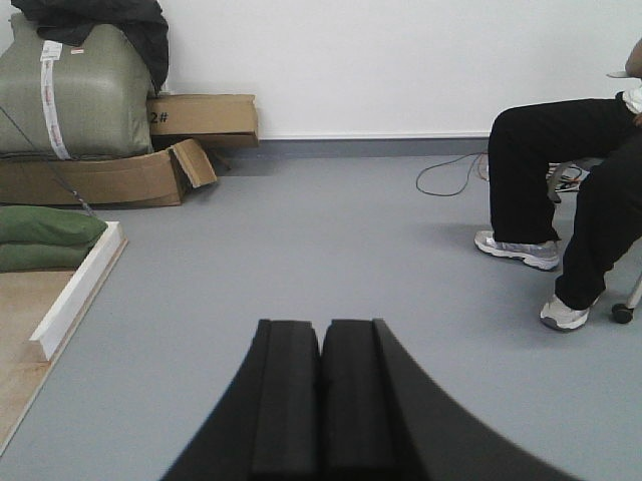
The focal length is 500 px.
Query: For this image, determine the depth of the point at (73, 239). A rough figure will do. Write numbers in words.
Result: One hundred sixty-eight centimetres.
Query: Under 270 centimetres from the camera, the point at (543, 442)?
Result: Yes.
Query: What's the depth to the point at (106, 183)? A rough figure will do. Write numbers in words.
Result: Two hundred seven centimetres.
